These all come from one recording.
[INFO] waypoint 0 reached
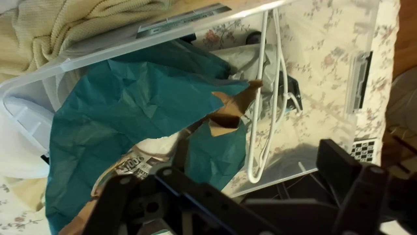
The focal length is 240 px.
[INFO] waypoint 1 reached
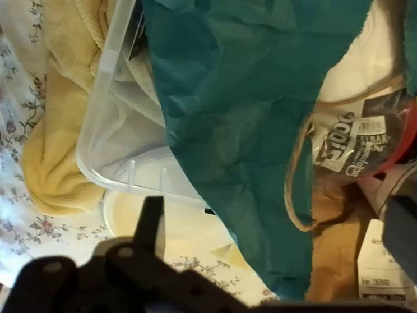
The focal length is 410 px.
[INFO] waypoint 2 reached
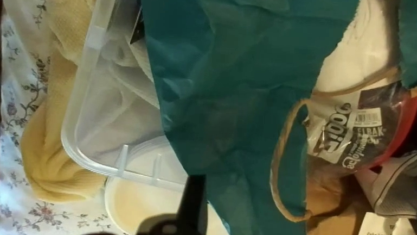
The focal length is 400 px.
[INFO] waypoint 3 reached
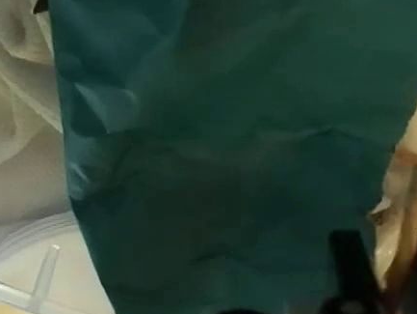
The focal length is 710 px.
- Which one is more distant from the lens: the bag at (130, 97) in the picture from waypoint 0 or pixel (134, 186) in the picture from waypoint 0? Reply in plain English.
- Of the two, the bag at (130, 97) in the picture from waypoint 0 and pixel (134, 186) in the picture from waypoint 0, the farther is the bag at (130, 97) in the picture from waypoint 0.
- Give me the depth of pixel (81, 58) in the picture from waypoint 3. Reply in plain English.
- The distance from the camera to pixel (81, 58) in the picture from waypoint 3 is 253 millimeters.
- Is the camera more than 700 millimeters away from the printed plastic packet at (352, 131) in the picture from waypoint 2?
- no
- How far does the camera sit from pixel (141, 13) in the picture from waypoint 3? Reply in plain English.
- Pixel (141, 13) in the picture from waypoint 3 is at a depth of 225 millimeters.
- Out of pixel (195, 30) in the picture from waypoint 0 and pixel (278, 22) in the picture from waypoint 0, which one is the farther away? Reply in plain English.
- Of pixel (195, 30) in the picture from waypoint 0 and pixel (278, 22) in the picture from waypoint 0, the more distant from the viewpoint is pixel (278, 22) in the picture from waypoint 0.
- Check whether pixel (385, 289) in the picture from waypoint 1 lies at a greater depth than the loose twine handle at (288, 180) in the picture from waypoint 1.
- yes
